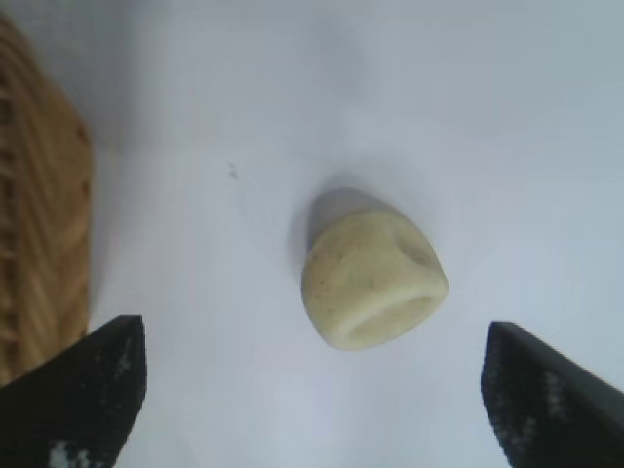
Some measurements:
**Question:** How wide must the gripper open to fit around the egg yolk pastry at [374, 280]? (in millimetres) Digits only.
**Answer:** 63

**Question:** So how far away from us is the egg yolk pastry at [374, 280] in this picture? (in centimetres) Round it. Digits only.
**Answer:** 20

